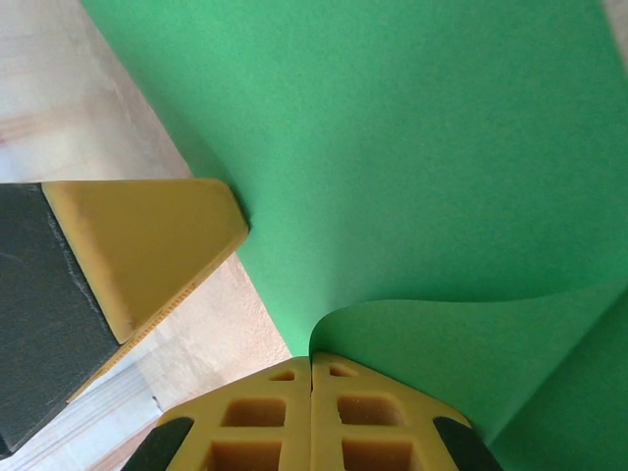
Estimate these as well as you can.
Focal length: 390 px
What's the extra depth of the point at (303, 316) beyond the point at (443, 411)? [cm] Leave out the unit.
3.9
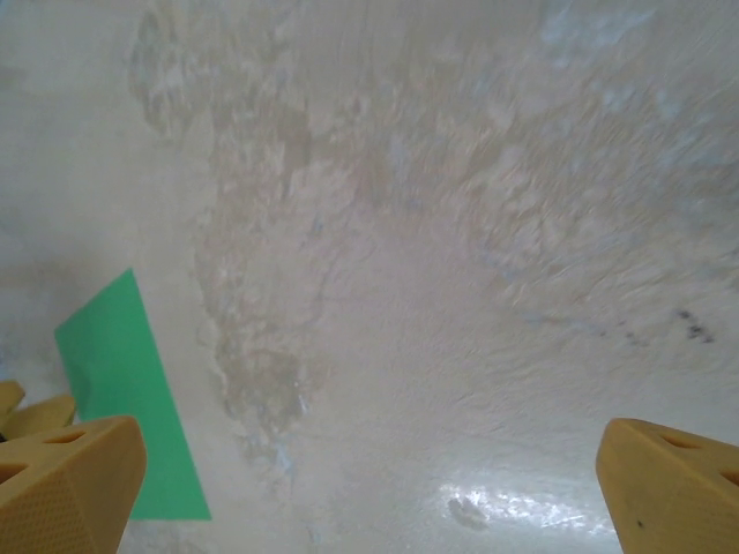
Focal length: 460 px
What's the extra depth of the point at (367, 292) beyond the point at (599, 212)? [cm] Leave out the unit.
6.3
